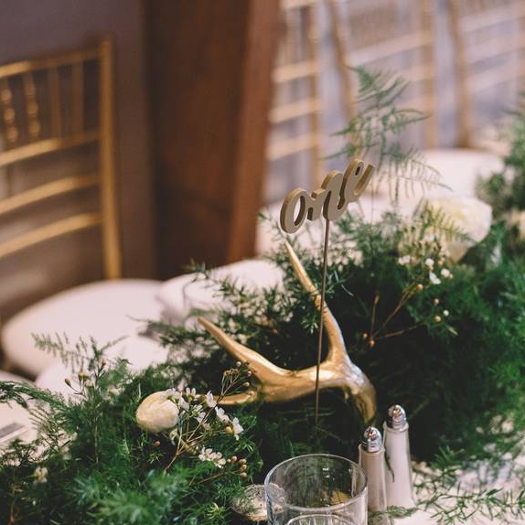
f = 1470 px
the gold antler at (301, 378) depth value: 1538 millimetres
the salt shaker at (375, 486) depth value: 1531 millimetres
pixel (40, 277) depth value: 2813 millimetres
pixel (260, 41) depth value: 2603 millimetres
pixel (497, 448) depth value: 1671 millimetres
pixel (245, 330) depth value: 1657 millimetres
